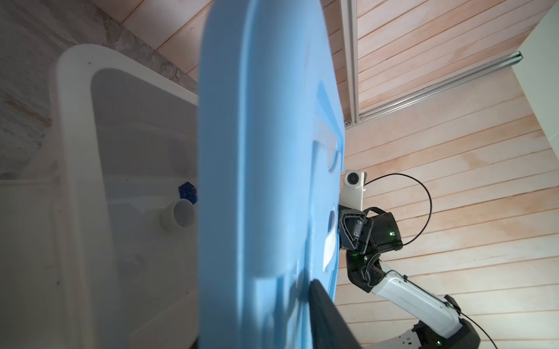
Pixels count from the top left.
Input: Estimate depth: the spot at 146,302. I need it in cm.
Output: around 26 cm
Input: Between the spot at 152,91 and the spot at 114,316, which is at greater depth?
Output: the spot at 152,91
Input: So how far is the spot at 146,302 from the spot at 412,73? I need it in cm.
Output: around 95 cm
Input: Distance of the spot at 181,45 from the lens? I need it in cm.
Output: around 41 cm
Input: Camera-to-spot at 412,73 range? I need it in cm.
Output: around 71 cm
